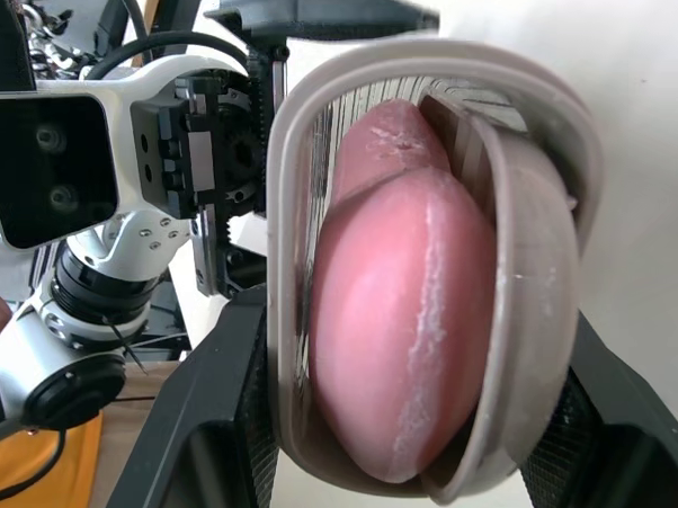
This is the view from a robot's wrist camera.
The z-distance from the camera to the soap located at (401, 335) is 0.054 m.
From the viewpoint of this photo, the spot at pixel (587, 221) is 0.066 m away.
Between the spot at pixel (104, 106) and the spot at pixel (436, 435), the nearer to the camera turns out to be the spot at pixel (436, 435).
In the comparison between the spot at pixel (345, 435) and the spot at pixel (653, 85), the closer to the camera is the spot at pixel (345, 435).
Measured from the camera, the spot at pixel (41, 333) is 0.284 m away.
Judging by eye, the spot at pixel (117, 274) is 0.256 m from the camera.
